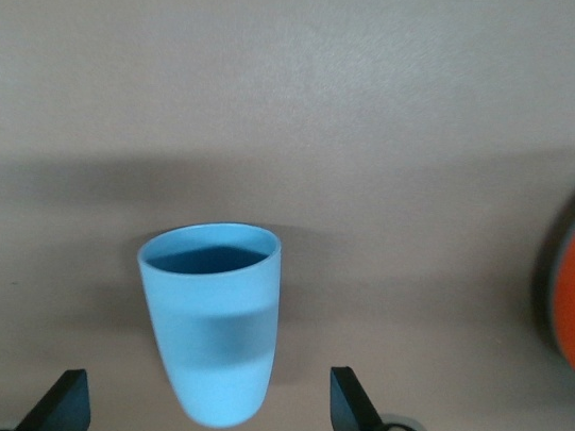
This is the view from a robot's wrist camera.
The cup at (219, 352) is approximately 72 millimetres in width.
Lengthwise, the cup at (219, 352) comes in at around 123 millimetres.
